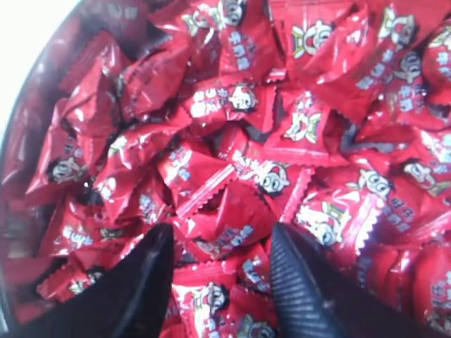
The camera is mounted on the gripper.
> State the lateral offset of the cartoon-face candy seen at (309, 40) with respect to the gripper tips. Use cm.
3.0 centimeters to the right
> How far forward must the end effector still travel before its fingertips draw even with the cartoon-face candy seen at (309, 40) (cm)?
2.6 centimeters
